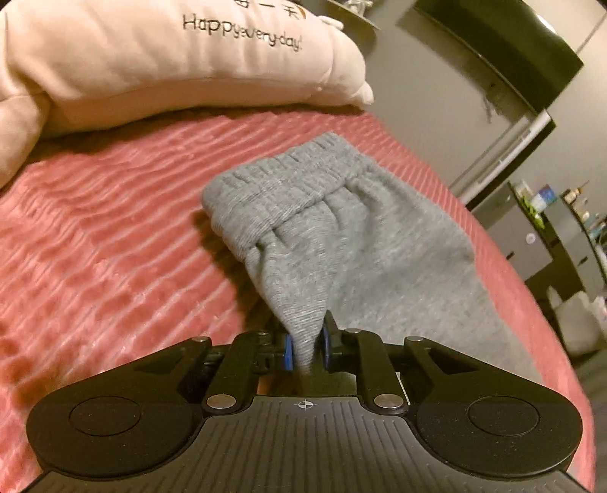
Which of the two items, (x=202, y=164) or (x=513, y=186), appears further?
(x=513, y=186)

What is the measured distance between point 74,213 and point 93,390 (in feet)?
0.38

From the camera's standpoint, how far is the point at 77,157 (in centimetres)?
13.9

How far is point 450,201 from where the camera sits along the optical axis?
1.381 ft

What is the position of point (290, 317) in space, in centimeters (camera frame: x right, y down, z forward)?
(-0.4, 2.8, 11.7)

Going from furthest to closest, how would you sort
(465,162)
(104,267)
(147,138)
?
(465,162) → (147,138) → (104,267)

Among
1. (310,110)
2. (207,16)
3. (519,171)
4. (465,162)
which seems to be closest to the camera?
(207,16)

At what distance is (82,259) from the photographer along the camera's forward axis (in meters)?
0.11

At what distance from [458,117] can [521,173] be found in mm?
504

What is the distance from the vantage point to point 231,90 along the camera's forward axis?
0.686 ft

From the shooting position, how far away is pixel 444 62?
1.26 metres

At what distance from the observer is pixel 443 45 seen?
1200 millimetres

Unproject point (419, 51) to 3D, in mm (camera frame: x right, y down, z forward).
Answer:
(726, -1212, 1302)

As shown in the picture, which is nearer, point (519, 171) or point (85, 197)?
point (85, 197)

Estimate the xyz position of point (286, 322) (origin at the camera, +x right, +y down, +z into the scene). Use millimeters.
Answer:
(-6, 30, 115)

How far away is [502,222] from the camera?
1109 mm

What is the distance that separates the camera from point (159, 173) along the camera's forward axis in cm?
16.8

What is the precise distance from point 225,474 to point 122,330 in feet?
0.31

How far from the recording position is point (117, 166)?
0.15 meters

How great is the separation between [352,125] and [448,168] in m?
1.49

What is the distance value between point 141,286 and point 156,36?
0.15 m

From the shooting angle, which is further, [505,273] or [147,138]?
[505,273]

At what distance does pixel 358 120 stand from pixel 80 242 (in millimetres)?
420
